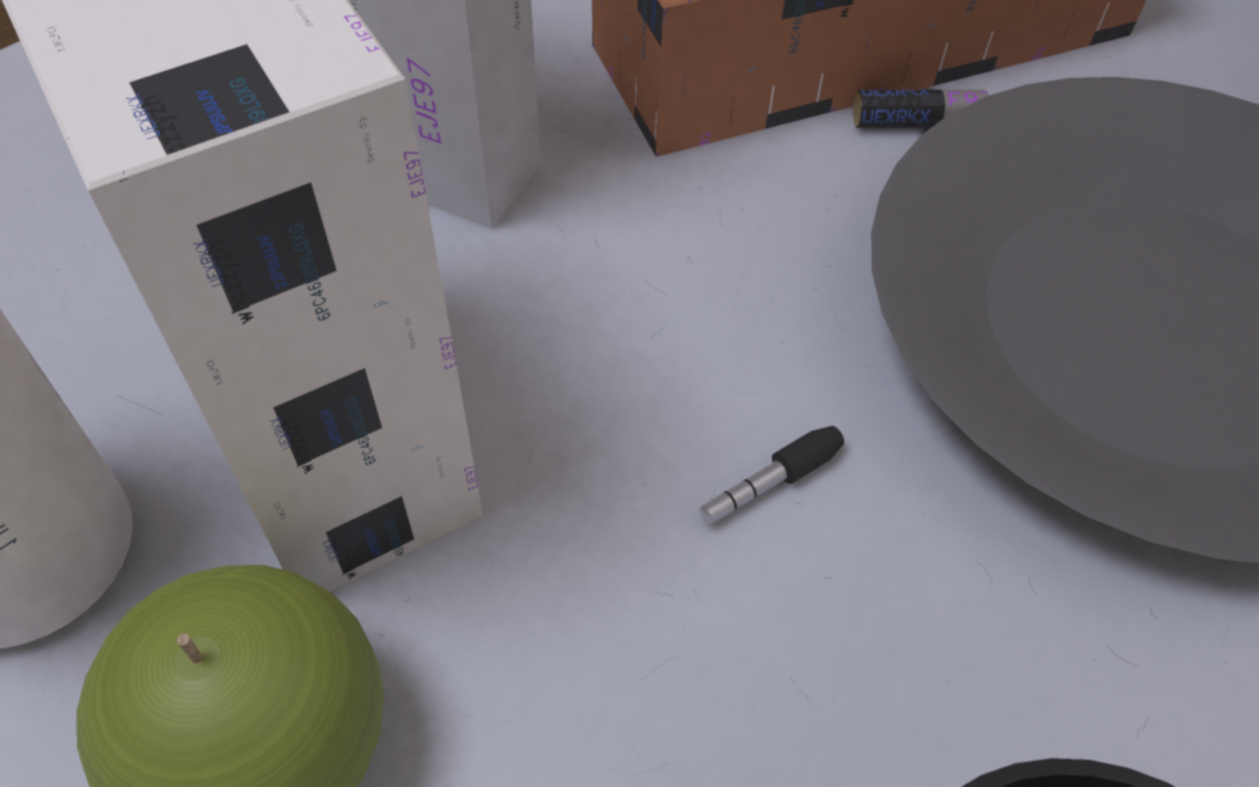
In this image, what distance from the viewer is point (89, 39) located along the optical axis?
210mm

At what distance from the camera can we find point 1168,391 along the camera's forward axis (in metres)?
0.367

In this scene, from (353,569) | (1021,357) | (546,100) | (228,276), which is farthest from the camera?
(546,100)

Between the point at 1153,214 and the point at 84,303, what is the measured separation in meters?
0.380

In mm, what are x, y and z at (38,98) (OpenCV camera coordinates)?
(-232, -116, 444)

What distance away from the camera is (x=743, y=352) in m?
0.378

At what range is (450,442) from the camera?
0.301 meters

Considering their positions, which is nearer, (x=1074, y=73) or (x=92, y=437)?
(x=92, y=437)

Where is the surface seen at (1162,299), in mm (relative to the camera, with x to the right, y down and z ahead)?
(184, -32, 389)

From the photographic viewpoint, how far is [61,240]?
40.1 centimetres

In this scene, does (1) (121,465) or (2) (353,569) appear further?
(1) (121,465)

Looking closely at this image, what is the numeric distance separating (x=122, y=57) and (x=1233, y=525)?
306 mm

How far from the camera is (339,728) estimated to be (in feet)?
0.834

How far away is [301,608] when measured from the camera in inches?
10.29

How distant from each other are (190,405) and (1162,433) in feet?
1.014

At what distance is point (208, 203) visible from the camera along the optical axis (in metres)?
0.203

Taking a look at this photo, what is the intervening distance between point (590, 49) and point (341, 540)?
0.822 feet
